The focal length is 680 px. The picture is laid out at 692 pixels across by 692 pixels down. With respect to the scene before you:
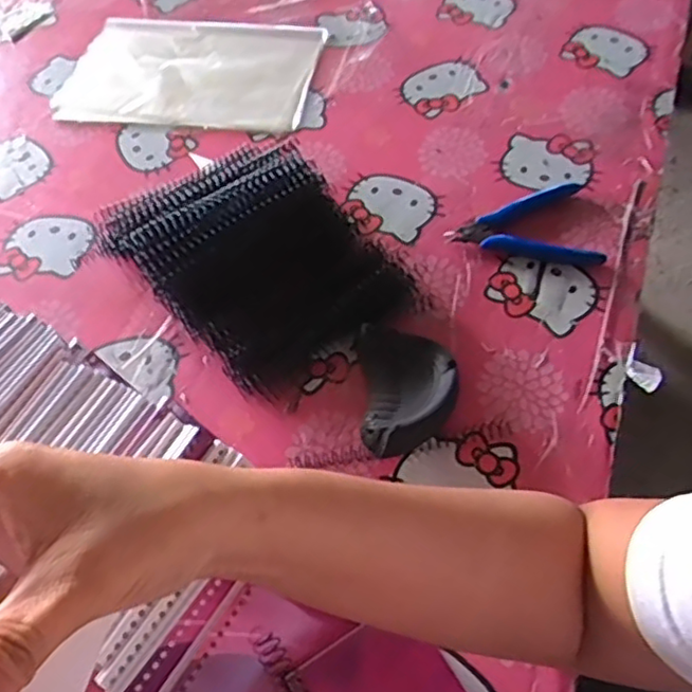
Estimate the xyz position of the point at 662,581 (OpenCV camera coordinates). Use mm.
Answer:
(133, 99, 288)

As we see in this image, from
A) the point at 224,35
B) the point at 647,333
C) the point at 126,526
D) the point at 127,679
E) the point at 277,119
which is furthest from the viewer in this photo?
the point at 647,333

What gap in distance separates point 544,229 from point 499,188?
0.065 metres

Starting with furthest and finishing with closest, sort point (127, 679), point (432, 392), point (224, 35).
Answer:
point (224, 35)
point (432, 392)
point (127, 679)

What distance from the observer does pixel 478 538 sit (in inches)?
12.19

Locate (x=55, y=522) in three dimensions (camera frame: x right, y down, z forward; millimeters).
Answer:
(-89, 54, 210)

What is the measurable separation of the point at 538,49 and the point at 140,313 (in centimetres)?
48.7

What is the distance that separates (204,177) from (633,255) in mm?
357

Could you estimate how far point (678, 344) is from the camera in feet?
4.837

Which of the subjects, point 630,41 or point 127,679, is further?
point 630,41

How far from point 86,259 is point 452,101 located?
37.7 cm

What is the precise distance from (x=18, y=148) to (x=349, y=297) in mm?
386

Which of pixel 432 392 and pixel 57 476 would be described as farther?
pixel 432 392

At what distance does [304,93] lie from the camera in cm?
68.0

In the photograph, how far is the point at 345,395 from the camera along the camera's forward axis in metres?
0.498

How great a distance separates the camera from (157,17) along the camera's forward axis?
2.589 feet

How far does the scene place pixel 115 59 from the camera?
0.742 m

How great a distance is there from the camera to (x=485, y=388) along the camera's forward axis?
1.632ft

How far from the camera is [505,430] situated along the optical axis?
47.5cm

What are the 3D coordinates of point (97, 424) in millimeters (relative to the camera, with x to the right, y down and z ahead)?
(-157, 50, 431)

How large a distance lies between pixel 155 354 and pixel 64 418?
10.8 cm

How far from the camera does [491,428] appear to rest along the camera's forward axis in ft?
1.560

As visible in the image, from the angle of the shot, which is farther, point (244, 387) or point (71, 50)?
point (71, 50)
